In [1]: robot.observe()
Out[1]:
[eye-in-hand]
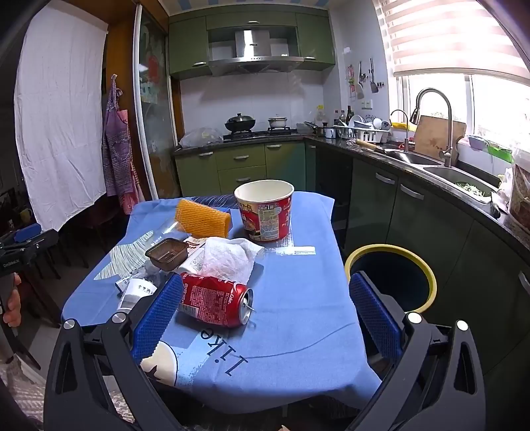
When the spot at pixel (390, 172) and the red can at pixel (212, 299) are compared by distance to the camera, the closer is the red can at pixel (212, 299).
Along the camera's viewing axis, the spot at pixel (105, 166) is 112.0 cm out.
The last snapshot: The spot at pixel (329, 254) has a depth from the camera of 39.9 cm.
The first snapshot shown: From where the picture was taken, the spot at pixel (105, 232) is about 152.8 cm away.
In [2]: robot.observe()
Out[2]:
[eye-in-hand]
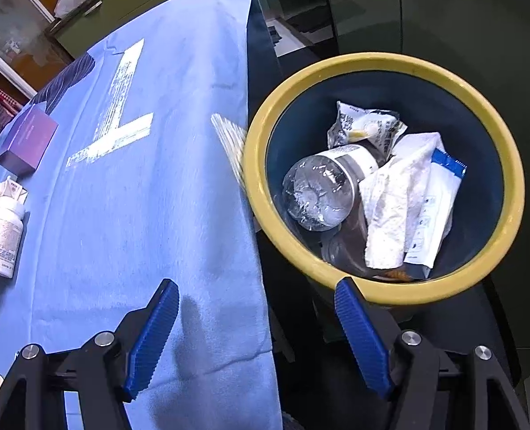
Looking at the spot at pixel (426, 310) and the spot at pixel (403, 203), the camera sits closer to the spot at pixel (403, 203).
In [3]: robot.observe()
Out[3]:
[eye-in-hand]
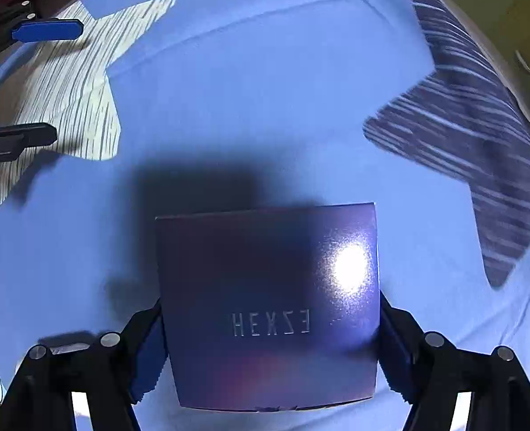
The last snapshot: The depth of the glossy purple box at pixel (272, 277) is 7.8 cm.
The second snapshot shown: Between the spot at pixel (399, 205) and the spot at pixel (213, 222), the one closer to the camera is the spot at pixel (213, 222).
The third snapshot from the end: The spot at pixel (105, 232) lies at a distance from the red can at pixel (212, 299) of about 192.4 cm.
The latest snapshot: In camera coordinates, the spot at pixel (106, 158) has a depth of 14.3 cm.
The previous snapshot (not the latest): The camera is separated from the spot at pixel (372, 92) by 24.9 cm.
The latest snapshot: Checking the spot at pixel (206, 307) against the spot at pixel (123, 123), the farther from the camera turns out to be the spot at pixel (123, 123).
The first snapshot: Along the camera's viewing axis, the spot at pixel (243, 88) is 201.9 cm out.
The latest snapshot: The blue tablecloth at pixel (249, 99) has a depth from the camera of 14.3 cm.
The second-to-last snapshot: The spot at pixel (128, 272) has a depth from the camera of 15.1 cm.
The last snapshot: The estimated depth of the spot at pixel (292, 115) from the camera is 14.2 cm.
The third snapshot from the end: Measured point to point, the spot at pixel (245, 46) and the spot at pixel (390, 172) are 191.5 cm apart.
